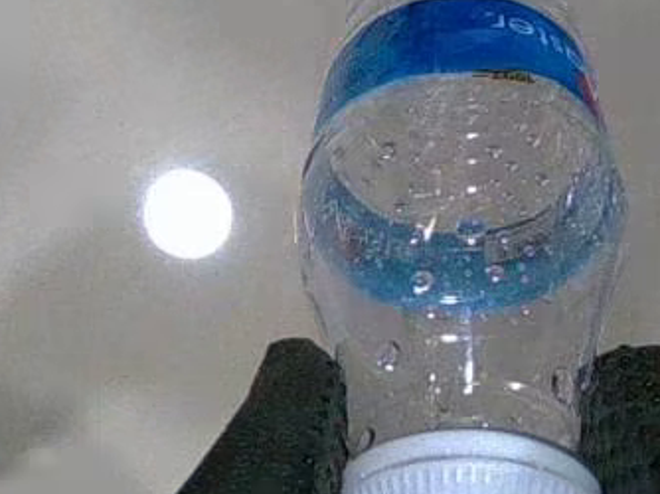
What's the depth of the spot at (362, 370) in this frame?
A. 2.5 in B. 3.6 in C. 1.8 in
B. 3.6 in
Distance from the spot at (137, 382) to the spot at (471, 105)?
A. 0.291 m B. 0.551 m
B. 0.551 m
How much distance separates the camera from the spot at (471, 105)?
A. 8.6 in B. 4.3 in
B. 4.3 in
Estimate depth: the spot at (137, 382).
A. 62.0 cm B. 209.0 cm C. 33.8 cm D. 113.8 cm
A. 62.0 cm
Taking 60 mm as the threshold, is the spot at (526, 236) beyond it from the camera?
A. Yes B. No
A. Yes
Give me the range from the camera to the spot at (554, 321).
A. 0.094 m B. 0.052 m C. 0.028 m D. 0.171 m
A. 0.094 m
